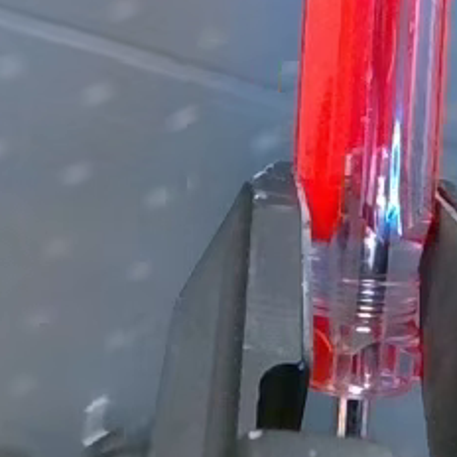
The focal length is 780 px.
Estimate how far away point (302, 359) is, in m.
0.080
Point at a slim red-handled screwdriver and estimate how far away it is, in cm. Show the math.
Location: (375, 77)
Edges: (297, 102), (445, 111)
Apparent size = sqrt((445 - 297)^2 + (111 - 102)^2) = 148 px
Real size: about 2.2 cm
Depth = focal length * real size / apparent size = 780 * 2.2 / 148 = 11.6 cm
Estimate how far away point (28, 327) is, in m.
0.226
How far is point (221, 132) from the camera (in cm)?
21.5
